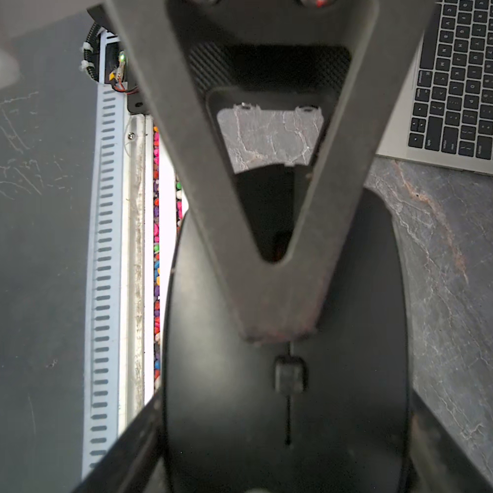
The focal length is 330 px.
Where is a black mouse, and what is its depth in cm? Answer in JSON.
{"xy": [300, 457], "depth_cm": 7.0}
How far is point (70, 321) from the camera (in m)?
0.392
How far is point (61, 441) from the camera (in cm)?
36.7
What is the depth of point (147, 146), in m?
0.430
